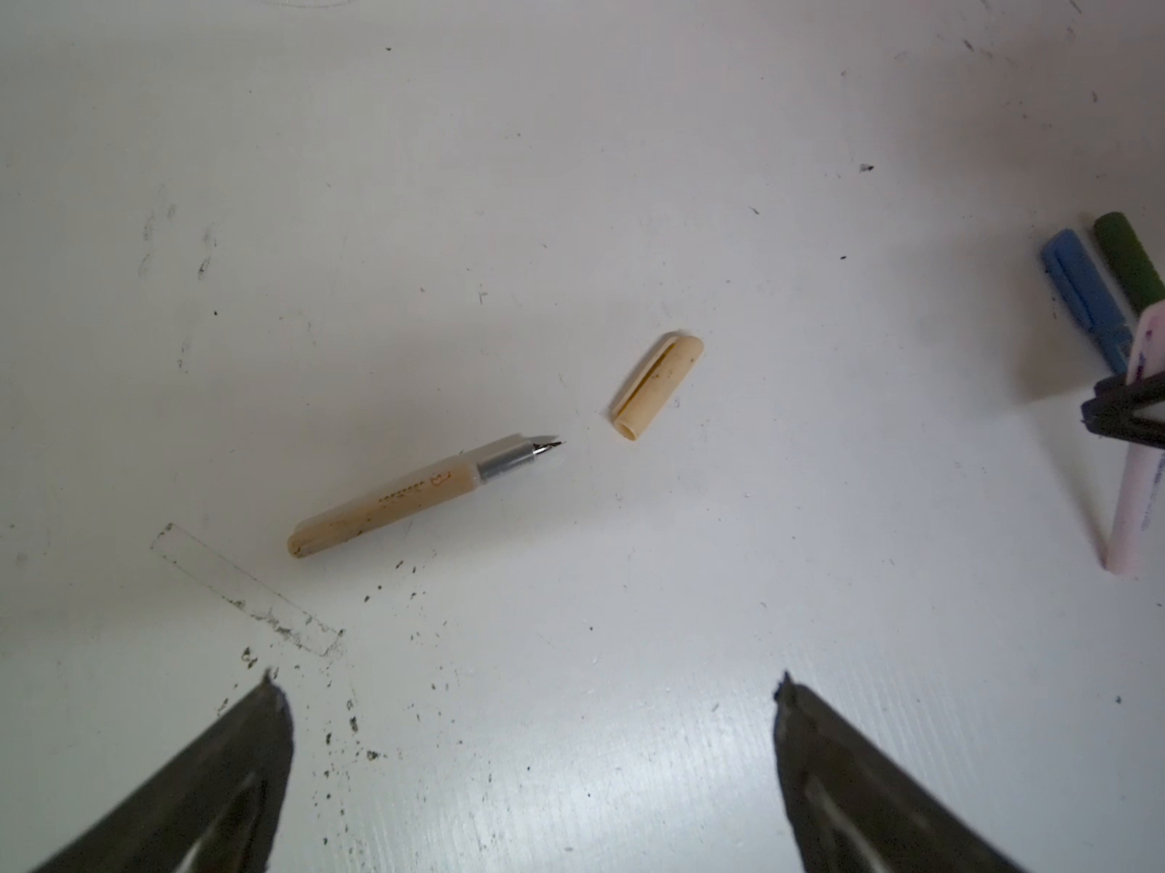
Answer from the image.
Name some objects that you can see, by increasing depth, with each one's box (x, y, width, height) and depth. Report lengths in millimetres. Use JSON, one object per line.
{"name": "beige pen", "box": [288, 434, 273, 124], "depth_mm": 213}
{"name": "beige pen cap", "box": [612, 335, 92, 106], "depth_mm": 231}

